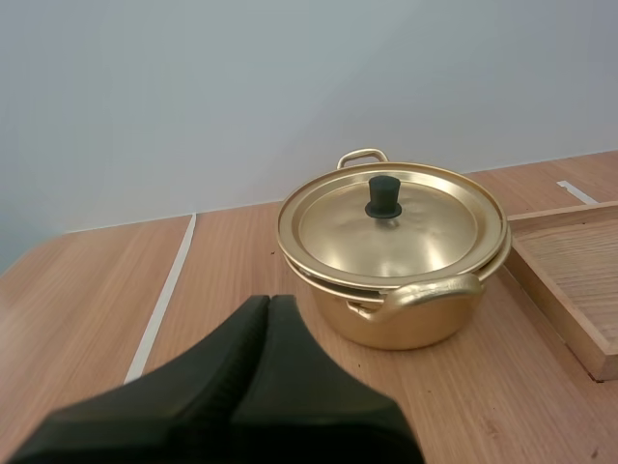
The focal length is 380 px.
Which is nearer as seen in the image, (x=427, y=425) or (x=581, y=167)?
(x=427, y=425)

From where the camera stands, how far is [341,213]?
30.0cm

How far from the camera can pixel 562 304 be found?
258mm

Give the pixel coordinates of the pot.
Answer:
[406, 313]

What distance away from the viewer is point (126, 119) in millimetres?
432

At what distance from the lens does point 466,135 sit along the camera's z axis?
47.0cm

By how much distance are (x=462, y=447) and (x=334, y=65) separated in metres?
0.374

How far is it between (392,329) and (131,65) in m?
0.381

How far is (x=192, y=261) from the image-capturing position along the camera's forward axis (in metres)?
0.409

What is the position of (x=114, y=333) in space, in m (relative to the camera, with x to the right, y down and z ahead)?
(-0.177, 0.091, 0.327)

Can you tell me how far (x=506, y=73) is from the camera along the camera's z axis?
432 mm

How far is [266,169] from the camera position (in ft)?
1.567

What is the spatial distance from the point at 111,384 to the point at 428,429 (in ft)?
0.750

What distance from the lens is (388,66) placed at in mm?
420

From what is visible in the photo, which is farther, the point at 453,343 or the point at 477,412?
the point at 453,343

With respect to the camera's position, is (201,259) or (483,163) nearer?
(201,259)

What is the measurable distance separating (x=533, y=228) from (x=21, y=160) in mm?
577

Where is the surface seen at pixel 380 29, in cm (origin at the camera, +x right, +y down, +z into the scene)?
(7.0, -21.6, 39.9)
